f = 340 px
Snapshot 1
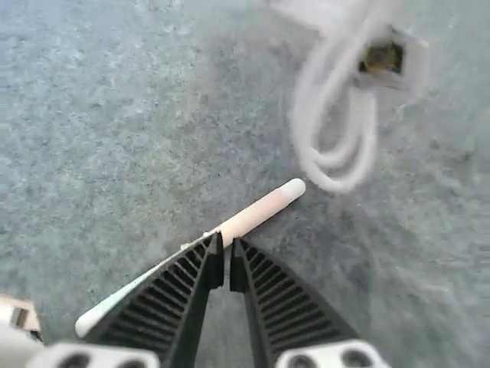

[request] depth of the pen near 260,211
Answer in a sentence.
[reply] Looking through the camera, the pen near 260,211 is about 19.8 centimeters away.
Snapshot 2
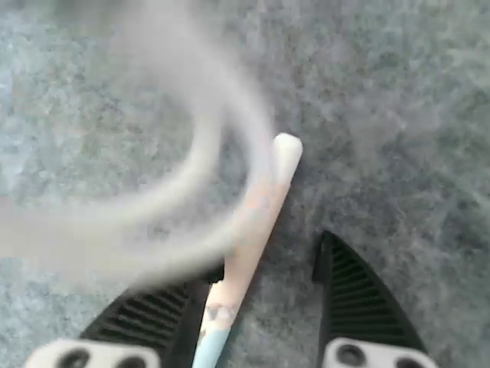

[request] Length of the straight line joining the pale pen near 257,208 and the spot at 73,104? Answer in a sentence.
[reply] The vector from the pale pen near 257,208 to the spot at 73,104 has a length of 9.3 centimeters.
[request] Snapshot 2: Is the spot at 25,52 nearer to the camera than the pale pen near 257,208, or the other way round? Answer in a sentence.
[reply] Looking at the pale pen near 257,208 and the spot at 25,52, what sits nearer the lens is the pale pen near 257,208.
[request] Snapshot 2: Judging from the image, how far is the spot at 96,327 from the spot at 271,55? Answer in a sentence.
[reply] The segment joining the spot at 96,327 and the spot at 271,55 has a length of 10.2 centimeters.
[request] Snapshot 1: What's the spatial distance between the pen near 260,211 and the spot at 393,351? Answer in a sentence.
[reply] A straight line from the pen near 260,211 to the spot at 393,351 would be 9.9 centimeters long.
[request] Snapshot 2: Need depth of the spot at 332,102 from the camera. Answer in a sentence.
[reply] From where the picture was taken, the spot at 332,102 is about 12.1 centimeters away.
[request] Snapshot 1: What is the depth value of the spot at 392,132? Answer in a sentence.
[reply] The camera is separated from the spot at 392,132 by 23.4 centimeters.
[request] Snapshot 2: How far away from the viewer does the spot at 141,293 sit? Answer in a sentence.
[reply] The distance between the lens and the spot at 141,293 is 9.8 centimeters.
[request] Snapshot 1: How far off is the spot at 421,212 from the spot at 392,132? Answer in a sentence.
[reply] A string stretched from the spot at 392,132 to the spot at 421,212 would measure 5.8 centimeters.
